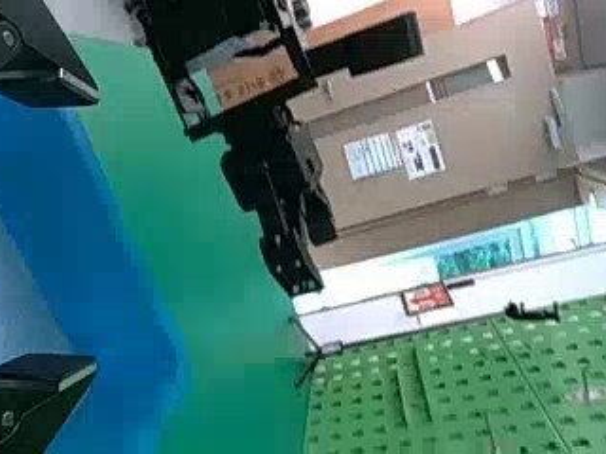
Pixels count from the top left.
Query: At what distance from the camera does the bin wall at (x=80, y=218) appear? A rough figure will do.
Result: 0.3 metres
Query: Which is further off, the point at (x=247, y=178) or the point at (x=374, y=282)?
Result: the point at (x=374, y=282)
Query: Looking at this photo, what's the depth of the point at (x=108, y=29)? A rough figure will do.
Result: 2.1 metres
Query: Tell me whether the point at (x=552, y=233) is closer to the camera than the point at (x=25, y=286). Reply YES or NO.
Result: NO
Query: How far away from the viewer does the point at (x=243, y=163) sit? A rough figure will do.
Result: 0.3 metres
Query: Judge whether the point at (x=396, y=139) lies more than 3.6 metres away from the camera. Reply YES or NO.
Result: NO
